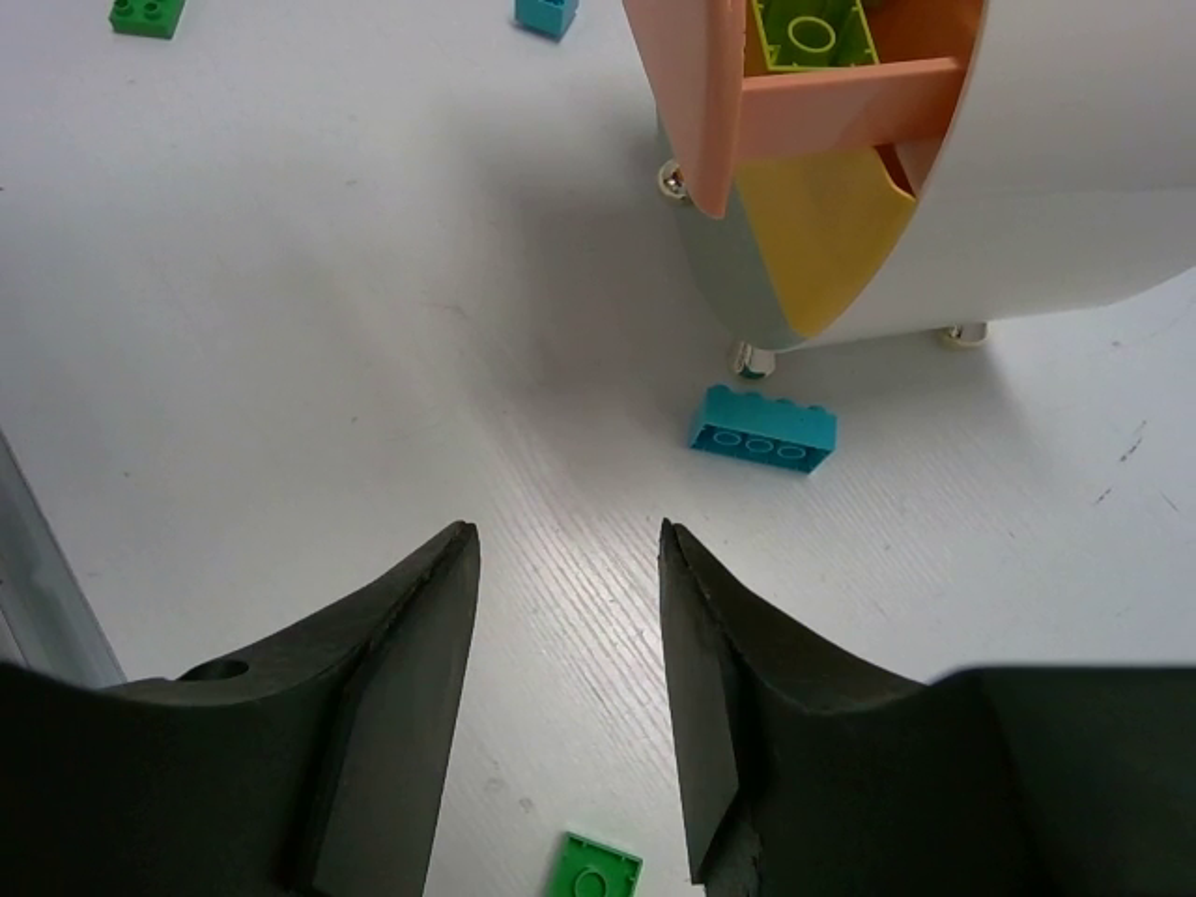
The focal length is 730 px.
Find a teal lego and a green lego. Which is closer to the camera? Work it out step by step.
Teal lego: at (787, 434), depth ≈ 34.0 cm
Green lego: at (591, 869), depth ≈ 28.5 cm
Depths: 28.5 < 34.0
Answer: green lego
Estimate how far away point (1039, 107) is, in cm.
20.0
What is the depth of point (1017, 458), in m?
0.386
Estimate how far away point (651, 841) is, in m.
0.297
